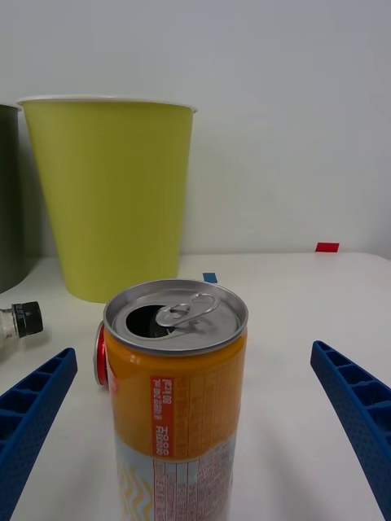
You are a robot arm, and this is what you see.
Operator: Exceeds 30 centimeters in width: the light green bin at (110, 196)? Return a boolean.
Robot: False
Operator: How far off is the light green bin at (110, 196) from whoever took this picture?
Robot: 0.342 meters or so.
